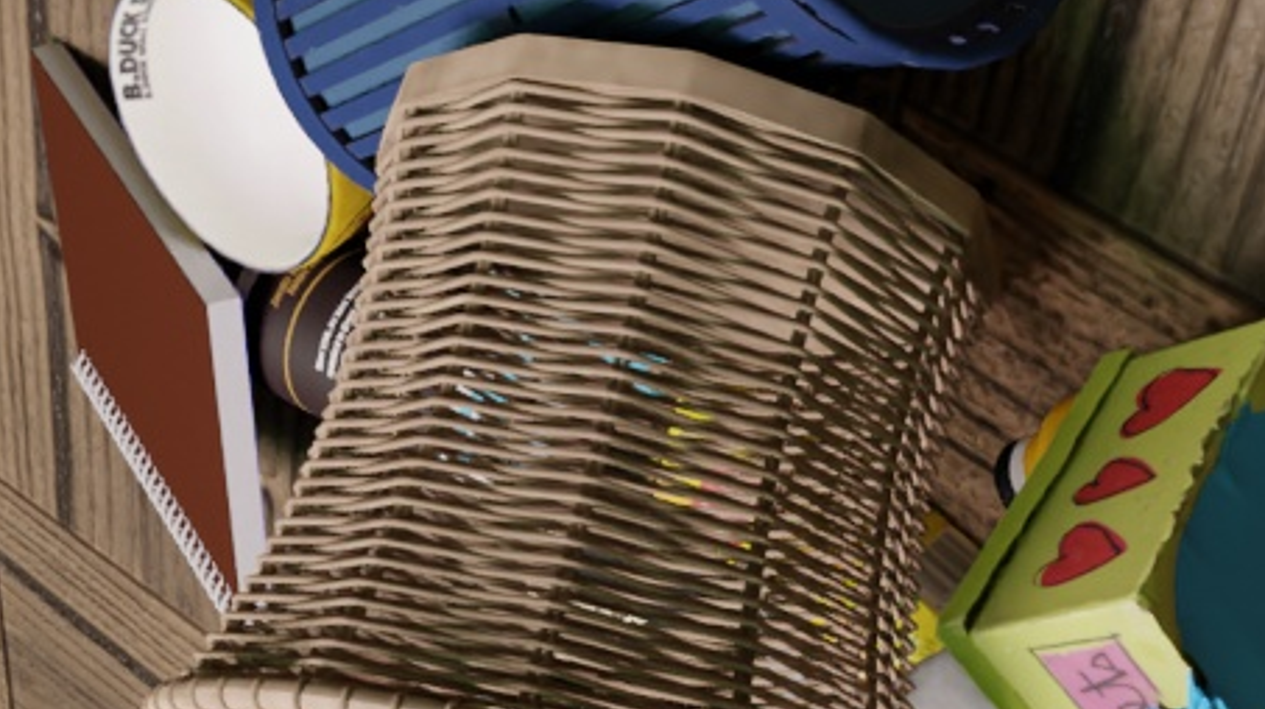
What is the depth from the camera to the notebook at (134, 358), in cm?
108.3
